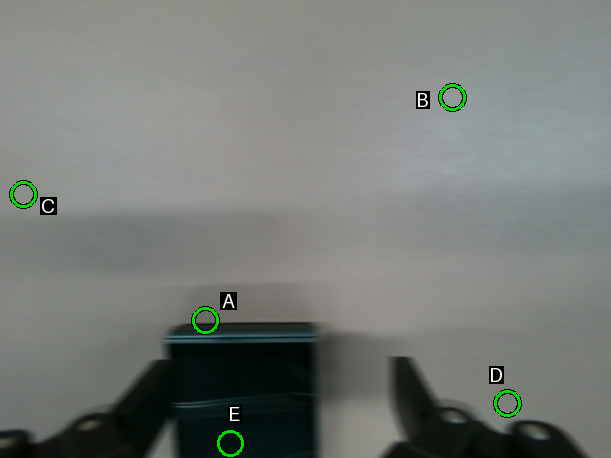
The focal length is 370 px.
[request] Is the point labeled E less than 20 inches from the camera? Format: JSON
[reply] {"value": true}
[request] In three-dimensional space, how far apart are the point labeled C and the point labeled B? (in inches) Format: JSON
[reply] {"value_in": 9}
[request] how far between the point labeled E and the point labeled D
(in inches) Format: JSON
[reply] {"value_in": 6}
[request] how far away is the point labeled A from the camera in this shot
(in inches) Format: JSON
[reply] {"value_in": 7}
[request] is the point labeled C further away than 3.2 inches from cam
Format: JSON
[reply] {"value": true}
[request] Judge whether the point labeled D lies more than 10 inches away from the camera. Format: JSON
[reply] {"value": false}
